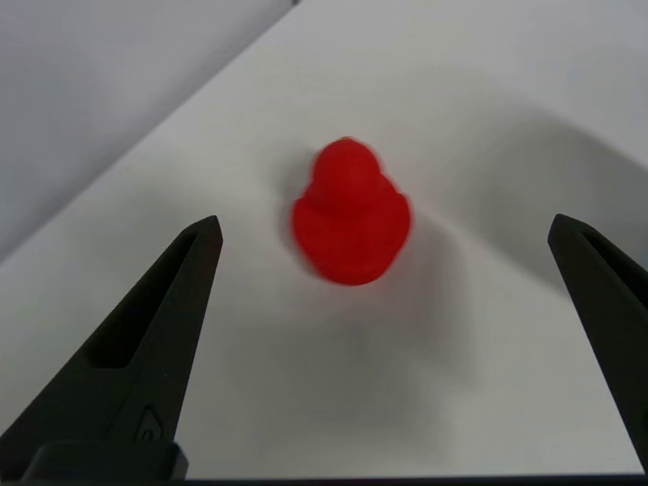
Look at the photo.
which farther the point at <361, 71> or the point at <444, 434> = The point at <361, 71>
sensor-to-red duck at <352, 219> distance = 16.5 cm
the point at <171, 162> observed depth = 21.6 cm
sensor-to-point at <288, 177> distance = 20.3 cm
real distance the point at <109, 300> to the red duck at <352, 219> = 11.2 cm
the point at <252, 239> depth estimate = 19.4 cm
